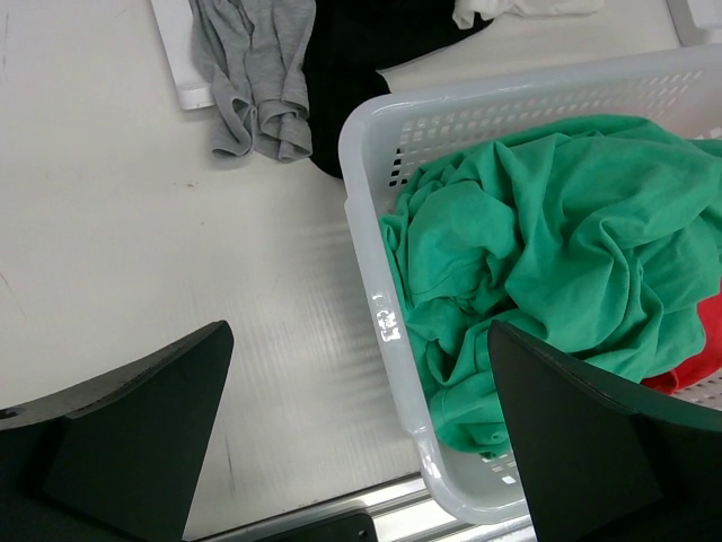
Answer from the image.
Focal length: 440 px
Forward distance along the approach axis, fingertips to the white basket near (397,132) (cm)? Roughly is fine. 19cm along the approach axis.
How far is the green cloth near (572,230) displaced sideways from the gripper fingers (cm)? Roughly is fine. 13cm right, roughly.
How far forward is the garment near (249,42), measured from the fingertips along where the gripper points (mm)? Approximately 297mm.
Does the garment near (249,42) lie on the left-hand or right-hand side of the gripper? Left, I think.
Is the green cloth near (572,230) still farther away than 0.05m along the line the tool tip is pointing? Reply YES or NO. YES
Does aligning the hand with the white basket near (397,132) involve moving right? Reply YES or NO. YES
